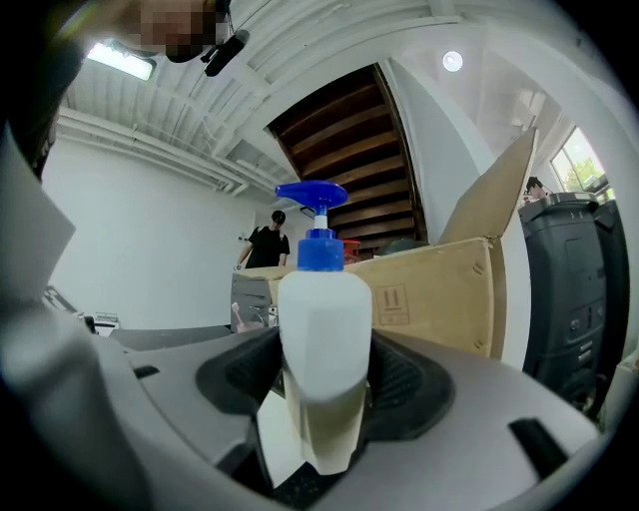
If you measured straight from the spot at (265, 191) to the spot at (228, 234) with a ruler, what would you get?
1.06 m.
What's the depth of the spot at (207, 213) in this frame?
2.00 m.
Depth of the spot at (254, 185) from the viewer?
2.28 m.
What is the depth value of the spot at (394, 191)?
1.62 m.
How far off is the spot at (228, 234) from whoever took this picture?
2.26 m.
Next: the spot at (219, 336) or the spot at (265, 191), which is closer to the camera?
The spot at (219, 336).
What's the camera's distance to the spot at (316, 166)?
1.71 m.
